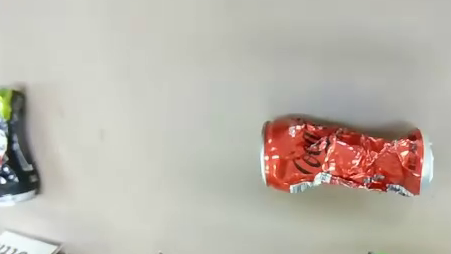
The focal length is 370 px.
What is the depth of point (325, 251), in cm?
31.0
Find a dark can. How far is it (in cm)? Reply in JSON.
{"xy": [7, 144], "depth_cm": 33.7}
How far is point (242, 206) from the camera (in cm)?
32.2
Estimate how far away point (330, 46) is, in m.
0.28
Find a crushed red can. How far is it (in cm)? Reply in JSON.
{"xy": [343, 156], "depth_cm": 25.4}
